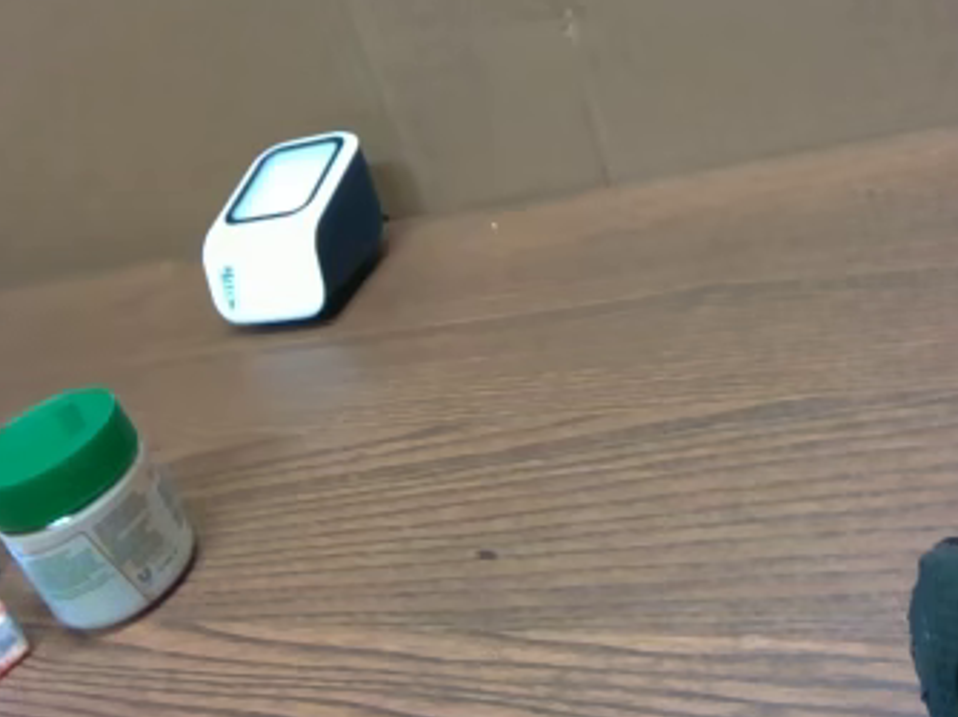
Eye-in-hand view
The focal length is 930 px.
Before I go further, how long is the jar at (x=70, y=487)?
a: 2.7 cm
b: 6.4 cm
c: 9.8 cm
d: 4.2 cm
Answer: c
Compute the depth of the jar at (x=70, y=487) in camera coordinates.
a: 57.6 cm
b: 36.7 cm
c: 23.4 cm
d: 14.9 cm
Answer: b
